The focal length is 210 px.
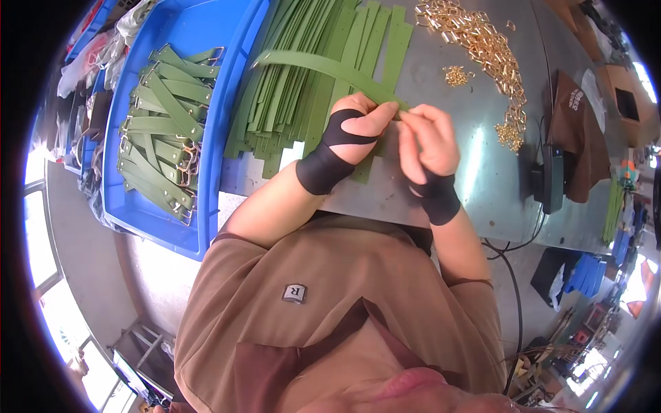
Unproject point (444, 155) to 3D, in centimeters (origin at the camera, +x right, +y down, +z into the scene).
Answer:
(11.3, -5.9, 22.9)

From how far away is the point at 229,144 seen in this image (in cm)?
29.1

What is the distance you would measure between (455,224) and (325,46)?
0.352 meters

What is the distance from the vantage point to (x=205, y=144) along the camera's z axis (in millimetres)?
233

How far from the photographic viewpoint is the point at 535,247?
129.0 centimetres

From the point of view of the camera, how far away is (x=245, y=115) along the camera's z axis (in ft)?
0.892

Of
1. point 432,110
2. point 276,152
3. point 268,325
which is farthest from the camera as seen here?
point 276,152

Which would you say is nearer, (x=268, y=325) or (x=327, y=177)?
(x=268, y=325)

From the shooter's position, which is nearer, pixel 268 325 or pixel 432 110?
pixel 268 325

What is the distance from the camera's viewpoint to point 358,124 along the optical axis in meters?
0.227

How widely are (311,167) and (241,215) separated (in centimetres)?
13.2

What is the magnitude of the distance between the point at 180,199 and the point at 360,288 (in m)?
0.328

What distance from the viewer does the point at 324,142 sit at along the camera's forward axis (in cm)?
24.5

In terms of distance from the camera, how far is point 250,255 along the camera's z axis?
9.84 inches

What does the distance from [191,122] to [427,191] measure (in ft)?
1.211

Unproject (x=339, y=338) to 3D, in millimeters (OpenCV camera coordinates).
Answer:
(-9, 130, 175)

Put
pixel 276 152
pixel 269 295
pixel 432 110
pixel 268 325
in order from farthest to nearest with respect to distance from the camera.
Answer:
pixel 276 152
pixel 432 110
pixel 269 295
pixel 268 325

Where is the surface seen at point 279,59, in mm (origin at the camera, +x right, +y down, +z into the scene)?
(-96, -200, 228)

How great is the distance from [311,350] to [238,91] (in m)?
0.381

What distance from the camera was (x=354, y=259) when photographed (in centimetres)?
29.6

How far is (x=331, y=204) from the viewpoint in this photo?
343mm

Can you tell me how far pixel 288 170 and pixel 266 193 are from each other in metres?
0.044

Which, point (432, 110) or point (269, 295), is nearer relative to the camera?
point (269, 295)
